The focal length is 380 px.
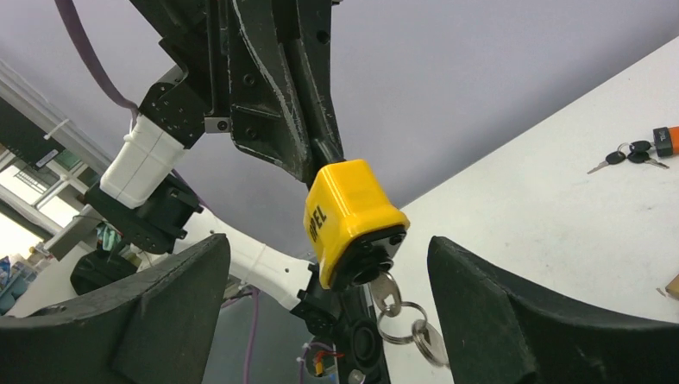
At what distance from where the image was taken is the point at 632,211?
19.56 inches

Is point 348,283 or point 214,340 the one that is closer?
point 348,283

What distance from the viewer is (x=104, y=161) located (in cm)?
70.2

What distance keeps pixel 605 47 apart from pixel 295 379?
836mm

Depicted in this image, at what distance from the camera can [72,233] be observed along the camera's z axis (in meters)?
0.880

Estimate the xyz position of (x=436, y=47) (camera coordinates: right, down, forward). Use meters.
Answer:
(0.176, -0.260, 0.680)

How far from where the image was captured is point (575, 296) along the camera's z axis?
1.526 feet

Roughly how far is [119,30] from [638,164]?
821 millimetres

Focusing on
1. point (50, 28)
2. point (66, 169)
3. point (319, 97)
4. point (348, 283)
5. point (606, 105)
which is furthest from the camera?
point (66, 169)

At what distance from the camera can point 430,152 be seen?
31.14 inches

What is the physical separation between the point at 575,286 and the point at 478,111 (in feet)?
1.297

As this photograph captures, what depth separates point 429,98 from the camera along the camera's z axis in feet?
2.394

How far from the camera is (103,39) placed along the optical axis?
23.87 inches

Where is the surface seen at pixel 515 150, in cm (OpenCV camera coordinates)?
(33.6, -7.9, 71.7)

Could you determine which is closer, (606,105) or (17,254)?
(606,105)

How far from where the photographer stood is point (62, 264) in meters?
2.411

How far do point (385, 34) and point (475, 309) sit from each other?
0.640 metres

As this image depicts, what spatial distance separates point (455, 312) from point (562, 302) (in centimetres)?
3.8

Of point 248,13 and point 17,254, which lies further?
point 17,254

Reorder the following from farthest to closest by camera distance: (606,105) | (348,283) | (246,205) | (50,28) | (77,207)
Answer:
(77,207) → (246,205) → (606,105) → (50,28) → (348,283)

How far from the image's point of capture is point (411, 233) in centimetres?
72.8

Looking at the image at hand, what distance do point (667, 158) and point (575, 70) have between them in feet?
0.922

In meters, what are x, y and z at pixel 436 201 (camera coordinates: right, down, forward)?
(0.194, 0.019, 0.749)
